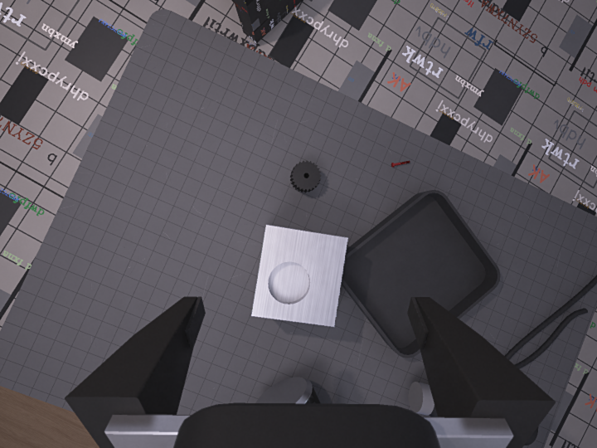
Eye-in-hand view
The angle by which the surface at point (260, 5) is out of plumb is 13 degrees.
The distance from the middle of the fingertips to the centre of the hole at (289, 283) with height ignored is 1 cm.
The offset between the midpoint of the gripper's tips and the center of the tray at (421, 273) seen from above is 15 cm.
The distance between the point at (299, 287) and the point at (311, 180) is 11 cm.
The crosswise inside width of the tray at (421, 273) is 13 cm.
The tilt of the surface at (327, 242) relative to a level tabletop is 0 degrees.
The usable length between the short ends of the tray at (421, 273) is 14 cm.
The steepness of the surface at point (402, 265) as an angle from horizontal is 0 degrees.
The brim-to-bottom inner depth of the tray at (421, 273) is 2 cm.
